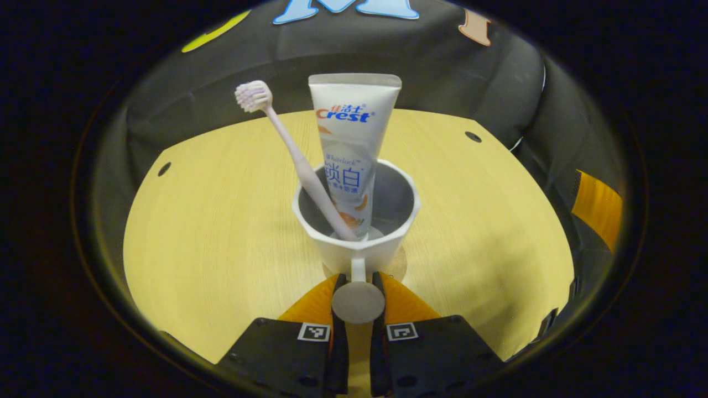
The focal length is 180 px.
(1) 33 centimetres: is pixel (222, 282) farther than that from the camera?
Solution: No
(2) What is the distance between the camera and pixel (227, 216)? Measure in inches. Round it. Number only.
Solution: 9
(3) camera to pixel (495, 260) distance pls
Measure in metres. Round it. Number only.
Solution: 0.21
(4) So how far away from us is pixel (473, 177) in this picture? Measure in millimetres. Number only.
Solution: 312
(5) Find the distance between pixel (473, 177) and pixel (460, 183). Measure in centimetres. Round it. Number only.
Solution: 5
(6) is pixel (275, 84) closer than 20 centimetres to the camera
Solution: No
